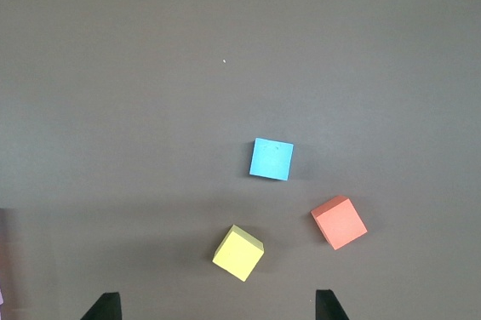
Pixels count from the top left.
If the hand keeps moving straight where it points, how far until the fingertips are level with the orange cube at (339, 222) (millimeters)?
362 mm

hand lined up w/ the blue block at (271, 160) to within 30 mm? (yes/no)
no

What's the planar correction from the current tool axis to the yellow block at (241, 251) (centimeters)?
right 1.6 cm / down 10.2 cm

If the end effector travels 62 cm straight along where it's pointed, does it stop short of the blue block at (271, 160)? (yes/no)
no

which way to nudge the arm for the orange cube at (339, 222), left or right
right

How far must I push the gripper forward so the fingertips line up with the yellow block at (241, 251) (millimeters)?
356 mm

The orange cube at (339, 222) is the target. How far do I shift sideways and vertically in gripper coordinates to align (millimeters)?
right 174 mm / down 57 mm

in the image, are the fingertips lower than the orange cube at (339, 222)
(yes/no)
yes

